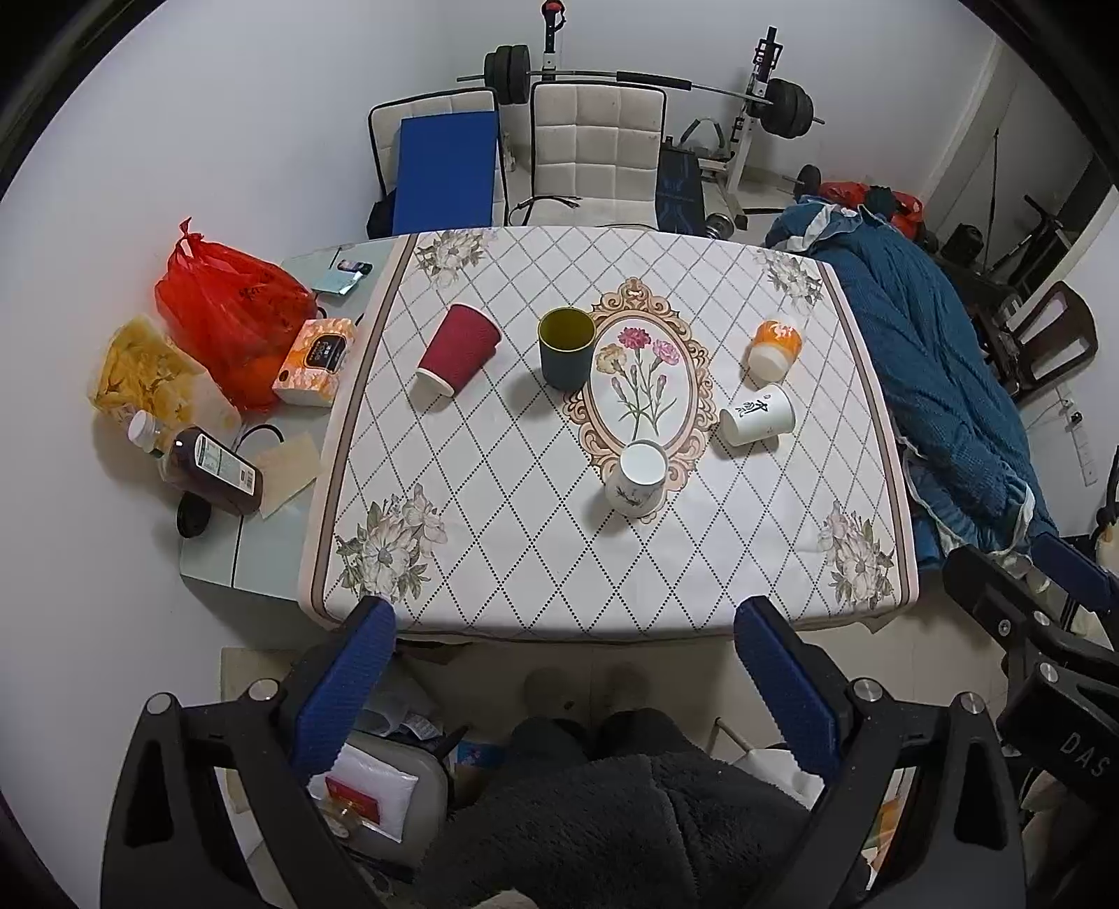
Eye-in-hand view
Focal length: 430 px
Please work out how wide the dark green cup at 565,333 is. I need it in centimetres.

6.4 centimetres

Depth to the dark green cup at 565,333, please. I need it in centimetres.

52.8 centimetres

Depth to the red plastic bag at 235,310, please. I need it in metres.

0.478 metres

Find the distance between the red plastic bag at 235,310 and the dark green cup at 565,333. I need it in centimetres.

50.8 centimetres

